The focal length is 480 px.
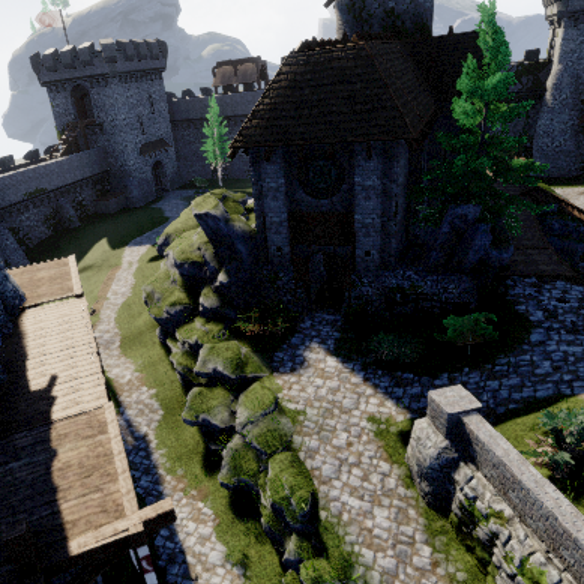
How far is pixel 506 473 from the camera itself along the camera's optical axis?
1180 centimetres

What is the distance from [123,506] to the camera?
8715 millimetres

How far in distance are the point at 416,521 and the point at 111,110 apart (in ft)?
167

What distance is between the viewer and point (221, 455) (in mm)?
17519

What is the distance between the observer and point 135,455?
18088 mm

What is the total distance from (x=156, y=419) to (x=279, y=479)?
770cm

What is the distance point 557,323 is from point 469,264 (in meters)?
3.41

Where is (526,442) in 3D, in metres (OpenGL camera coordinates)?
(6.12, -4.02, -13.83)

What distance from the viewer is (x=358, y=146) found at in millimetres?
18395

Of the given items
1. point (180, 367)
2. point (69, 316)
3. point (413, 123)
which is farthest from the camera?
point (180, 367)

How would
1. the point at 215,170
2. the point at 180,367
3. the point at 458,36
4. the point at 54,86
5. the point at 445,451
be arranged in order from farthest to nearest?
the point at 215,170
the point at 54,86
the point at 458,36
the point at 180,367
the point at 445,451

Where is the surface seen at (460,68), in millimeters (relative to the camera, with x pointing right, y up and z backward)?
(8824, 12126, -27557)

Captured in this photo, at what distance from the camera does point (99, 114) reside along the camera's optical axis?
5123 centimetres

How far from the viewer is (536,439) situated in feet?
45.1

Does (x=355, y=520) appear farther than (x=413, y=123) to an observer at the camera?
No

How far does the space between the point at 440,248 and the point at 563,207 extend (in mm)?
16465

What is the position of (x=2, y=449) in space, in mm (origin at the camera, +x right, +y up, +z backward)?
(-6640, -3596, -10146)

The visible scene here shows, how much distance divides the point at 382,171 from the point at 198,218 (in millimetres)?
8405

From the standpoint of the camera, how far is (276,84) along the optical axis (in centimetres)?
1934

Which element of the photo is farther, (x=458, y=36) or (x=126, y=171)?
(x=126, y=171)

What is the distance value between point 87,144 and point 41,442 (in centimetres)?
4882

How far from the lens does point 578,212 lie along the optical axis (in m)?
32.5

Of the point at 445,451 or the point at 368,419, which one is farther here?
the point at 368,419
